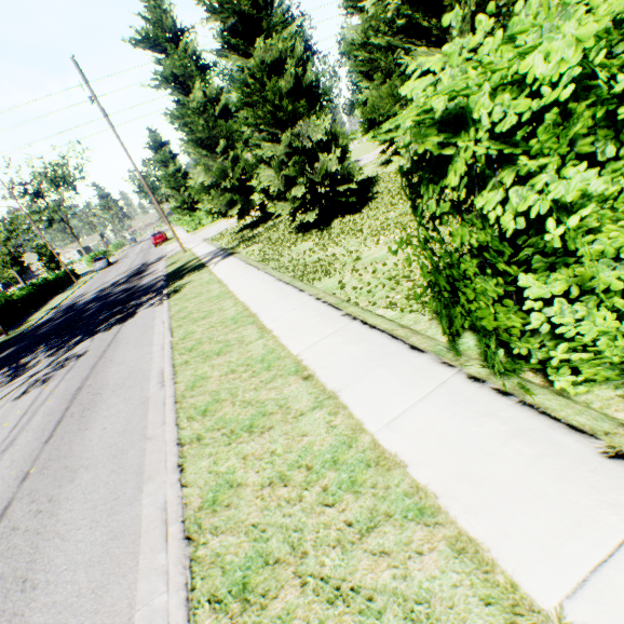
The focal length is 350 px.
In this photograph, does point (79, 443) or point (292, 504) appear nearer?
point (292, 504)

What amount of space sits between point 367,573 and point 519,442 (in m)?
1.51

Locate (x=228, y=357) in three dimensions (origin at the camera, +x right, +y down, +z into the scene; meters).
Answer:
(-1.49, 0.83, 6.22)

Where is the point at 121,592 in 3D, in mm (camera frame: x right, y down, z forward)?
(-1682, 2479, 3072)

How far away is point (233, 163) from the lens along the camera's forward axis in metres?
20.3

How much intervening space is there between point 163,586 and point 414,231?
8.19 metres

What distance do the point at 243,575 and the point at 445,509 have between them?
5.28 feet

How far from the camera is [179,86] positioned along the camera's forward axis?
1878cm

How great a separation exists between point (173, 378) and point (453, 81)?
607 centimetres

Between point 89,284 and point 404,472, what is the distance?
39.4 m

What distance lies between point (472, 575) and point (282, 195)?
1257 cm

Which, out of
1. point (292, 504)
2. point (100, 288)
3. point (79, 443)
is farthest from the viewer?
point (100, 288)

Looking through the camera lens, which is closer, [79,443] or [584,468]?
[584,468]

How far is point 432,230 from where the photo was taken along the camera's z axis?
11.6 feet

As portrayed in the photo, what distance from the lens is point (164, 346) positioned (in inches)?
340

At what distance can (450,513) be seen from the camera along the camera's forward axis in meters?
2.41

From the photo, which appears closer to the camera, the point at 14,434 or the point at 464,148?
the point at 464,148

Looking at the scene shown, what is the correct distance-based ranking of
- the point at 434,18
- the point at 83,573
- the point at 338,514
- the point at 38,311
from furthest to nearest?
the point at 38,311
the point at 434,18
the point at 83,573
the point at 338,514

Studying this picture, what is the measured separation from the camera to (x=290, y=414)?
4.11 meters

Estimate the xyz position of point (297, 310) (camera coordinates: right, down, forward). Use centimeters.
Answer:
(-28, -3, 691)

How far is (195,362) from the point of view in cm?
664

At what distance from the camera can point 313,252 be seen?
10.7 metres

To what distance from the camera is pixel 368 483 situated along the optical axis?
288 cm
